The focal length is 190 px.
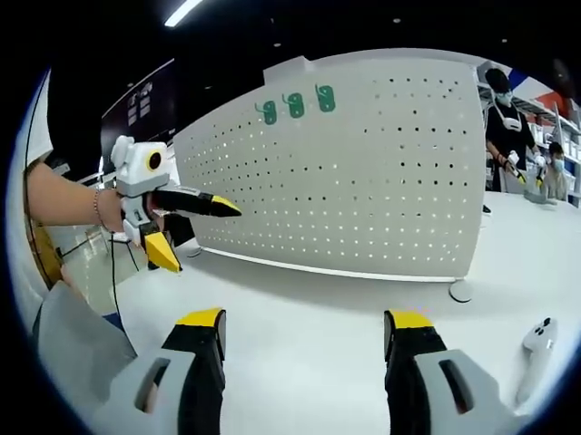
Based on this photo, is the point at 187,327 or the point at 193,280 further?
the point at 193,280

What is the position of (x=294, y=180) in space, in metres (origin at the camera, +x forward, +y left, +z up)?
(0.328, 0.010, 0.073)

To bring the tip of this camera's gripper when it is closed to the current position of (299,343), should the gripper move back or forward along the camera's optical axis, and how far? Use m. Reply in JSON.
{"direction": "forward", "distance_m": 0.097}

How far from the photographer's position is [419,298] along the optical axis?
10.00 inches

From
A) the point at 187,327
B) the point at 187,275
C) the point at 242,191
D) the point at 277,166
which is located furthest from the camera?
the point at 187,275

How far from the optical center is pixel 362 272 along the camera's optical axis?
1.109 feet

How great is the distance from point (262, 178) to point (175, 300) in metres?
0.326

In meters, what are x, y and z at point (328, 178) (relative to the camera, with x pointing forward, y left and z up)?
(0.301, -0.044, 0.070)

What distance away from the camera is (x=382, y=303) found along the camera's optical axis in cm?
26.8

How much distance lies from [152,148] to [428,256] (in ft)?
1.429

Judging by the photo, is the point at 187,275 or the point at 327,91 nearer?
the point at 327,91

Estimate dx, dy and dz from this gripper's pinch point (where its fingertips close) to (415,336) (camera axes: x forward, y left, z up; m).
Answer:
(-0.063, -0.041, 0.003)

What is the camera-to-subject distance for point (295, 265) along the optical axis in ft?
1.322

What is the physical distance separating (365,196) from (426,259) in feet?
0.507

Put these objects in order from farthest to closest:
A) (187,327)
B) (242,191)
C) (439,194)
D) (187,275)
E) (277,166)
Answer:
(187,275) > (242,191) > (277,166) > (439,194) > (187,327)

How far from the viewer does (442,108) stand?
17.8 cm

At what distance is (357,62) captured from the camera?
202mm

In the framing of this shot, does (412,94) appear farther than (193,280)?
No

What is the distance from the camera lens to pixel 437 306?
22.4cm

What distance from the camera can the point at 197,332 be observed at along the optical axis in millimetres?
69

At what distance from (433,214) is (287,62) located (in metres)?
3.202

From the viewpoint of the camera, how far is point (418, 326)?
0.071 metres

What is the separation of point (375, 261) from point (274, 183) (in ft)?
0.760

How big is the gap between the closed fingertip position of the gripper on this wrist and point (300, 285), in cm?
23.2

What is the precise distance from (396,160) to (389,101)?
8.9 centimetres

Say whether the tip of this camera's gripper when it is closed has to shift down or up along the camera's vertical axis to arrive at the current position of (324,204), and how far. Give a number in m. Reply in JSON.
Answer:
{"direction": "up", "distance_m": 0.086}

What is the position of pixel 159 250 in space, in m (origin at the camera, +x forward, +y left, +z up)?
(0.141, 0.131, -0.026)
